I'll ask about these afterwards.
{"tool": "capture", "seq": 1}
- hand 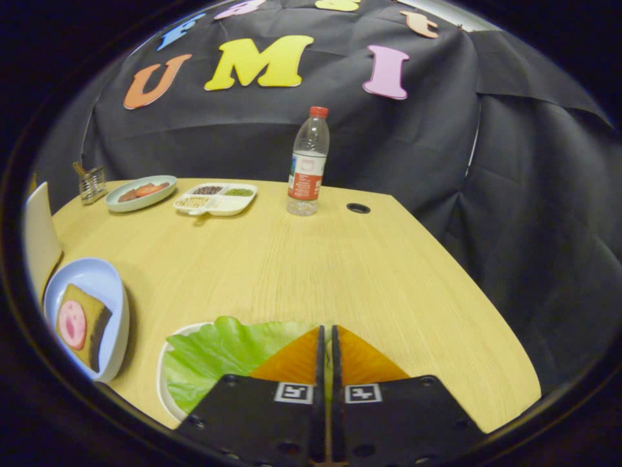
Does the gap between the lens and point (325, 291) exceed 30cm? no
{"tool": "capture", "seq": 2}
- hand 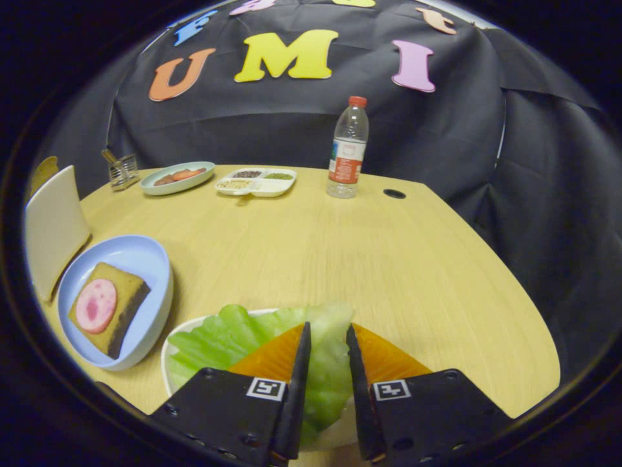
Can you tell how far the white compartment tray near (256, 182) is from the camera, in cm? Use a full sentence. In camera coordinates, the white compartment tray near (256, 182) has a depth of 42.6cm.
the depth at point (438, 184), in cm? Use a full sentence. Seen from the camera, point (438, 184) lies at a depth of 70.5cm.
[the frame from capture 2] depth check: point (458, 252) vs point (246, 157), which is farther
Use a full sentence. Between point (458, 252) and point (246, 157), the one lying at greater depth is point (246, 157).
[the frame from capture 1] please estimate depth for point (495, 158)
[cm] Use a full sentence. The distance from the camera to point (495, 158) is 51.1cm.
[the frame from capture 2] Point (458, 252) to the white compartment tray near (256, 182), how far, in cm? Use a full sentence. The 3D distance between point (458, 252) and the white compartment tray near (256, 182) comes to 41.5cm.
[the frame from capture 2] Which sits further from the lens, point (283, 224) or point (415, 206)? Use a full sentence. Of the two, point (415, 206) and point (283, 224), the farther is point (415, 206).
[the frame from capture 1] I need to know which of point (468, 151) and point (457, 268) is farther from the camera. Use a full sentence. Measured from the camera, the farther of point (468, 151) and point (457, 268) is point (468, 151).
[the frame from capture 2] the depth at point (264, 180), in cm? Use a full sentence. Point (264, 180) appears at a camera distance of 43.8cm.
